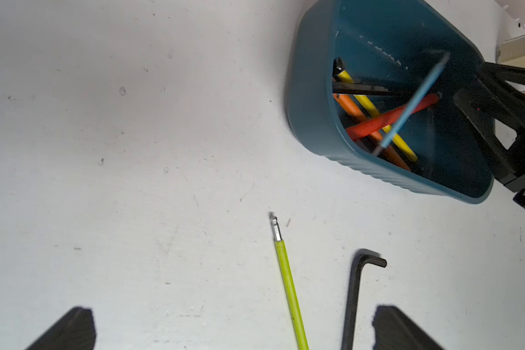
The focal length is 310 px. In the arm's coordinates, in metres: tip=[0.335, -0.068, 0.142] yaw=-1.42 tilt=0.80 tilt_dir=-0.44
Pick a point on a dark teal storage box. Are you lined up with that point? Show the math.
Dark teal storage box: at (371, 24)
Where the gripper would land if lowered straight down: (140, 255)
Error right in the image ~ 0.213 m
Error up in the image ~ 0.199 m
Image right, in the arm's axes = (cos(yaw), sin(yaw)) = (cos(-1.42), sin(-1.42)) = (0.150, -0.989)
Image up, in the arm's axes = (-sin(yaw), cos(yaw)) = (0.989, 0.150)
Move = error right * image right + error up * image up = 0.213 * (0.150, -0.989) + 0.199 * (0.989, 0.150) = (0.229, -0.181) m
Goal = tip + move = (0.335, -0.068) + (0.229, -0.181) = (0.564, -0.249) m
Distance to move = sqrt(0.229**2 + (-0.181)**2) = 0.292 m
Lined up (within 0.02 m)? 0.292 >= 0.02, so no
